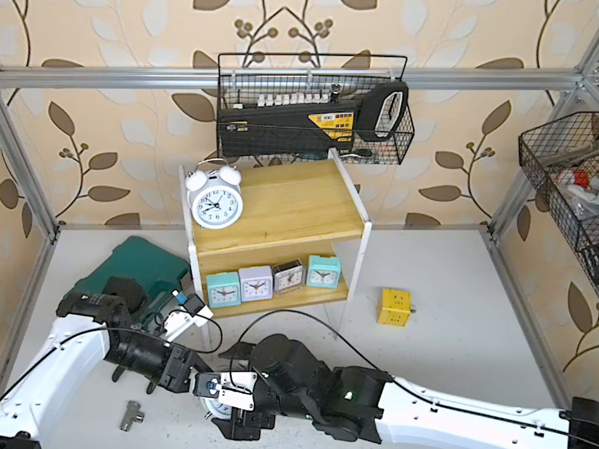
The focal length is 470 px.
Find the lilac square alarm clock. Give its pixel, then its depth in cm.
(256, 282), 86.1 cm
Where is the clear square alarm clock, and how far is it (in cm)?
(287, 277), 87.5 cm
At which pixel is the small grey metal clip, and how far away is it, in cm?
(133, 413), 89.9 cm
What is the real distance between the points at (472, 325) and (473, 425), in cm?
62.5
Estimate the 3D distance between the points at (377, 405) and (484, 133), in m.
0.80
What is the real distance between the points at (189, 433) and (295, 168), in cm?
54.1
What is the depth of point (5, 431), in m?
0.44
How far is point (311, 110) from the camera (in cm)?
83.8
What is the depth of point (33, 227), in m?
1.20
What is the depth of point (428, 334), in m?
1.04
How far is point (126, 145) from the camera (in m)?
1.07
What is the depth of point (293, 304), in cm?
88.8
